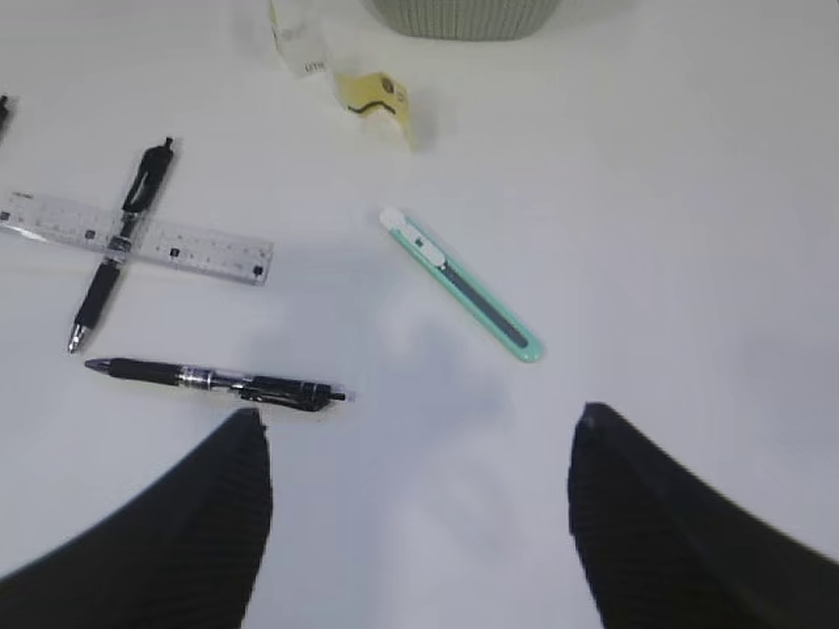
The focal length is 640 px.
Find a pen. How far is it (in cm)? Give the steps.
Location: (155, 163)
Edge pixels: (75, 352), (162, 145)
Size in the image = √((162 − 75)² + (352 − 145)²) = 225 px
True size ≈ 13.7 cm
Distance from the camera = focal length × true size ÷ size in the image = 640 × 13.7 ÷ 225 = 39.0 cm
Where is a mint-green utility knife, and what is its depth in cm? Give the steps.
Location: (493, 315)
Edge pixels: (384, 210), (538, 358)
Size in the image = √((538 − 384)² + (358 − 210)²) = 214 px
True size ≈ 12.7 cm
Distance from the camera = focal length × true size ÷ size in the image = 640 × 12.7 ÷ 214 = 38.0 cm
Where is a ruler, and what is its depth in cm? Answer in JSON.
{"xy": [36, 216], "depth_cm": 39.9}
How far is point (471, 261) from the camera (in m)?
0.39
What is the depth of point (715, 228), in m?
0.40
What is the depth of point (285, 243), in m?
0.40
